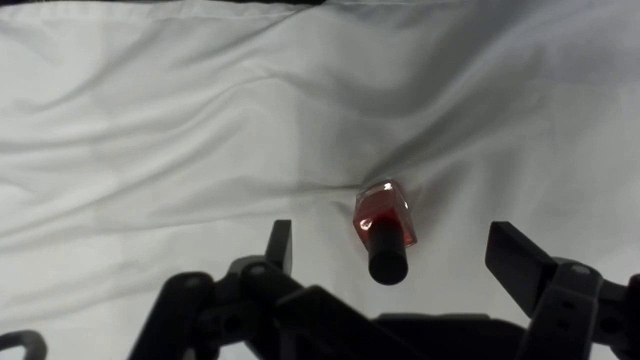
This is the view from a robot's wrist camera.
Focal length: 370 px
From where the camera stands, is the spot at column 277, row 286 or the spot at column 295, row 155 closer? The spot at column 277, row 286.
Is the red nail polish bottle @ column 385, row 210 more distant from the camera than 28 cm? Nope.
Which one is closer up, the spot at column 457, row 205 or the spot at column 70, row 336? The spot at column 457, row 205.
